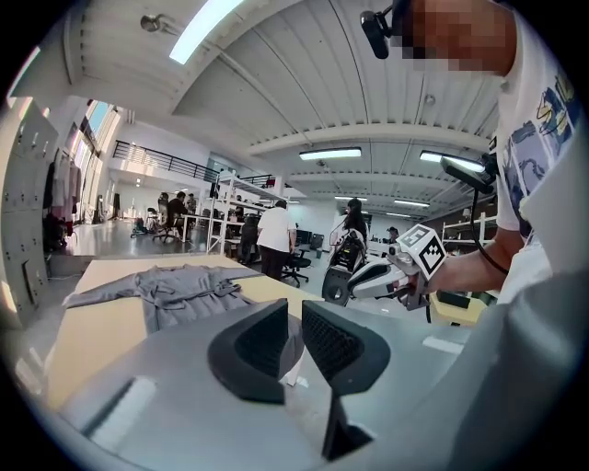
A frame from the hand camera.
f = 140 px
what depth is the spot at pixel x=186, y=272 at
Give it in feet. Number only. 2.2
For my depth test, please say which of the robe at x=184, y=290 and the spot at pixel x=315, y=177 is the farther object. spot at pixel x=315, y=177
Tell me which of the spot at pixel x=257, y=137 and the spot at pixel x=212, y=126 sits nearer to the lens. spot at pixel x=212, y=126
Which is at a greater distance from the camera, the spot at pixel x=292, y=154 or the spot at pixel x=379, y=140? spot at pixel x=292, y=154
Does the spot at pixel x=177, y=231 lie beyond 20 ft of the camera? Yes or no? no
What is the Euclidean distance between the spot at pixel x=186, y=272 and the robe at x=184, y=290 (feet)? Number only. 0.7
